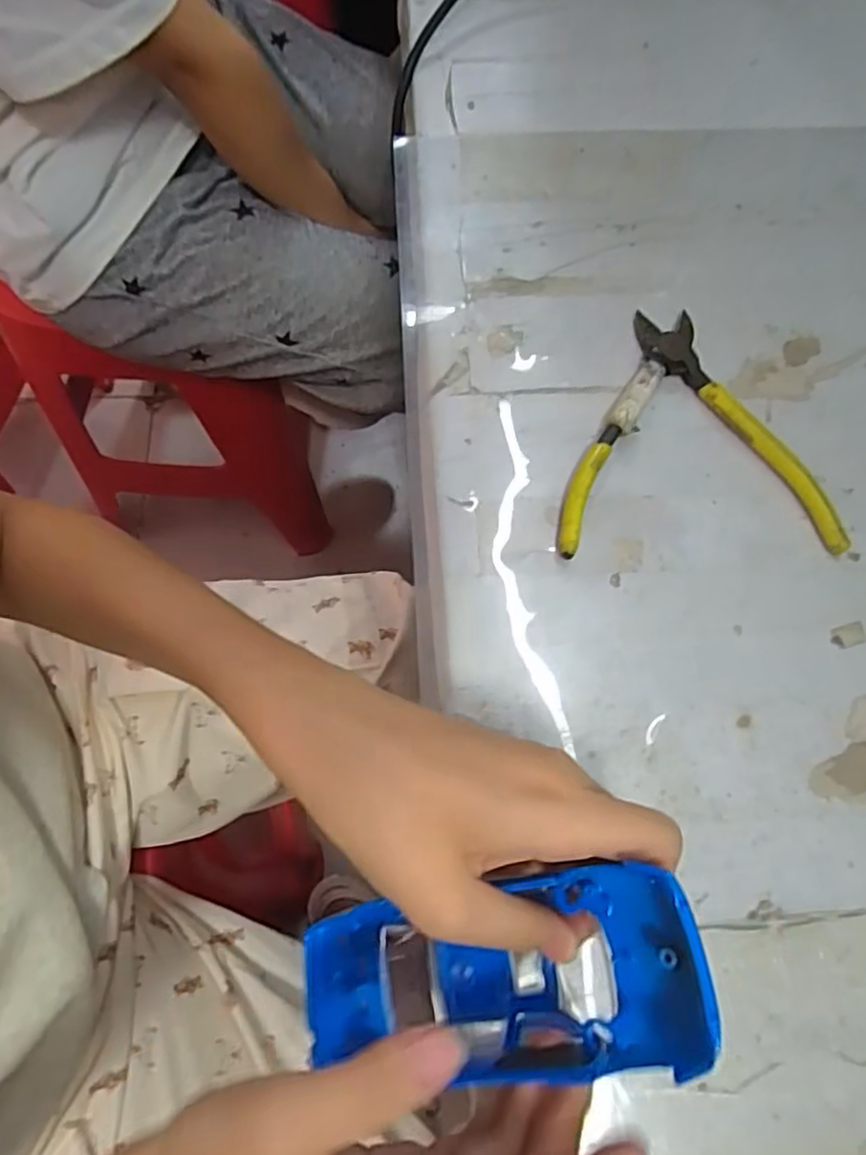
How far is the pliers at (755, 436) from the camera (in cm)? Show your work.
Edge pixels: (556, 536), (849, 538)
True size across the view ≈ 14.7 cm
Apparent size = sqrt((849 - 556)^2 + (538 - 536)^2) = 293 px
Focal length ≈ 660 px
Distance = focal length * true size / apparent size = 660 * 14.7 / 293 = 33.1 cm
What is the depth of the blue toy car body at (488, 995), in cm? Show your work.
Edge pixels: (304, 984), (712, 974)
True size across the view ≈ 13.4 cm
Apparent size = sqrt((712 - 304)^2 + (984 - 974)^2) = 408 px
Distance = focal length * true size / apparent size = 660 * 13.4 / 408 = 21.7 cm
